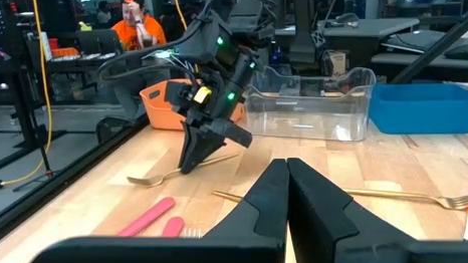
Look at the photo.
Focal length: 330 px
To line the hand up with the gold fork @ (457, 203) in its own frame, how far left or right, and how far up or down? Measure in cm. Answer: In the end effector's frame, pointing the fingers straight at the gold fork @ (457, 203) calls for a shift of 23.9 centimeters right and 18.2 centimeters down.
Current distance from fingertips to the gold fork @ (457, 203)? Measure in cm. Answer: Estimated at 38.5 centimeters.
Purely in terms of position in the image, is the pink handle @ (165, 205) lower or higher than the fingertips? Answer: The pink handle @ (165, 205) is lower in the image.
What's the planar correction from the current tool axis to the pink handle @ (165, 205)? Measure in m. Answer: Move the gripper 0.125 meters left and 0.196 meters down.
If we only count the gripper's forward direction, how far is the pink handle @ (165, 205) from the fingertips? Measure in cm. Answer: I'd say 25.4 centimeters.
